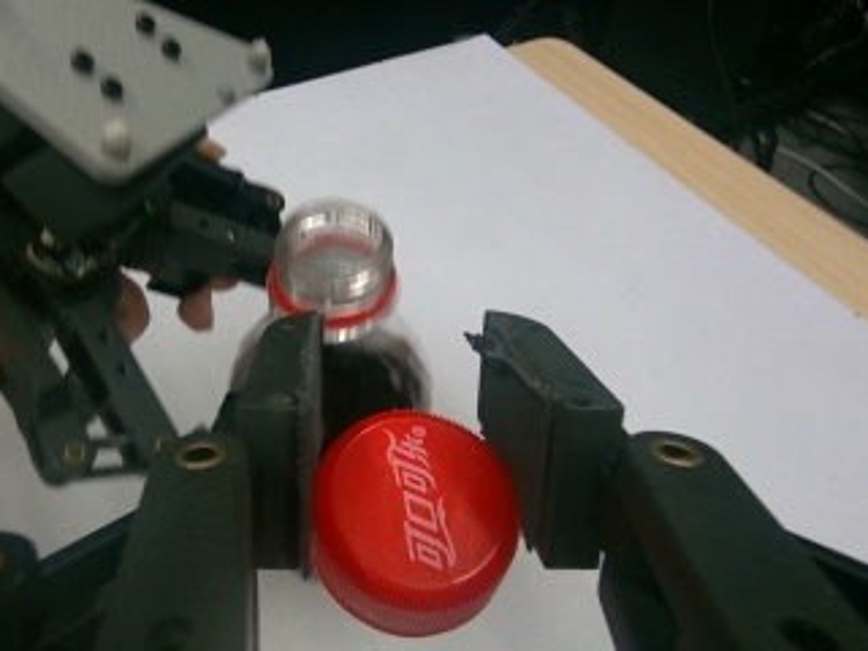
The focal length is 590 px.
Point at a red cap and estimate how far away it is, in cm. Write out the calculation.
Position in the image: (416, 524)
Edges: (313, 523), (519, 523)
Span in the image = 519 - 313 = 206 px
Physical span: about 2.8 cm
Distance = focal length * physical span / span in the image = 590 * 2.8 / 206 = 8.0 cm
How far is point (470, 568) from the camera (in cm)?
7.6
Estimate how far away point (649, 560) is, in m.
0.061
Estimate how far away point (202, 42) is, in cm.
13.6
